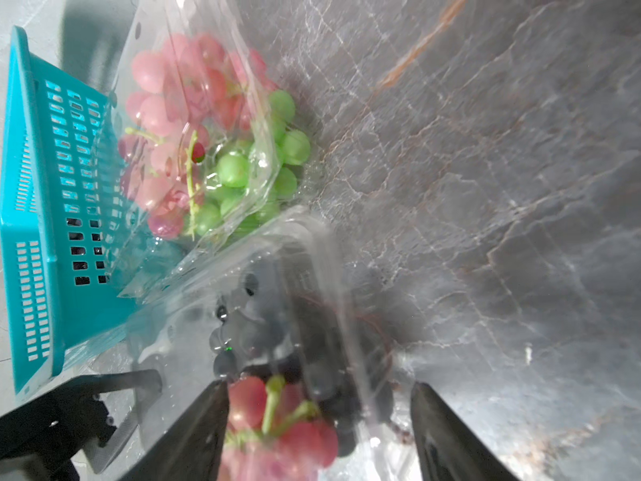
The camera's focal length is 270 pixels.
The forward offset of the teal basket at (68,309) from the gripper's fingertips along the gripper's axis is eight centimetres.
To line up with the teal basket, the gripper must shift left.
